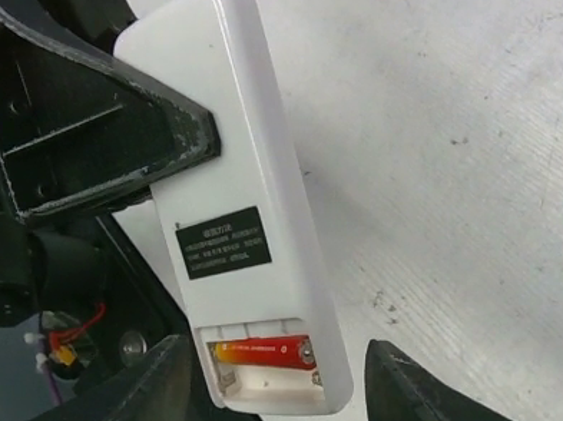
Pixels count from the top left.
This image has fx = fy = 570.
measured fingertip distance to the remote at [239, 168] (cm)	5.5
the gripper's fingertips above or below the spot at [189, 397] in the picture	above
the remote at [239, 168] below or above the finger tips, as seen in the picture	above
